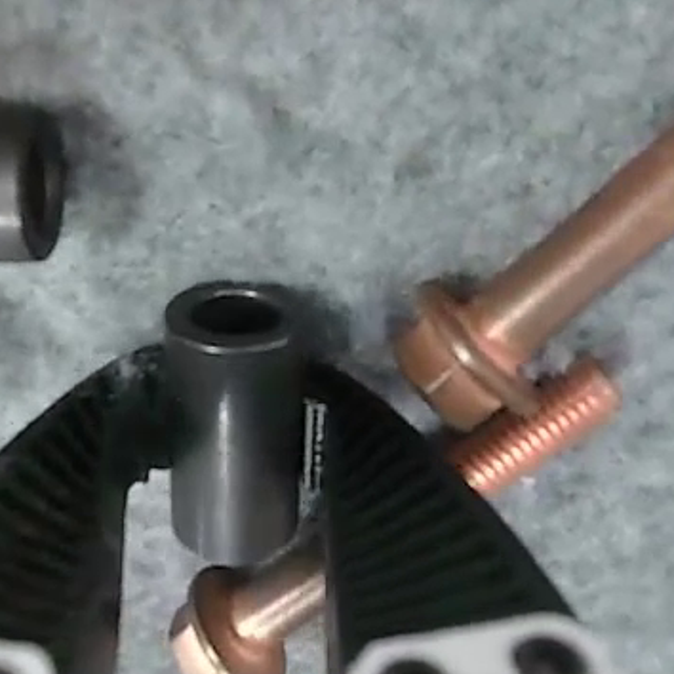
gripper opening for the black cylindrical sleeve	1.5 cm
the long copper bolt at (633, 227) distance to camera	9.2 cm
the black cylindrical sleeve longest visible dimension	3.5 cm
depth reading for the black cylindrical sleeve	9.9 cm
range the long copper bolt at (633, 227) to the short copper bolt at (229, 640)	7.8 cm
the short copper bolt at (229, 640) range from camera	12.1 cm
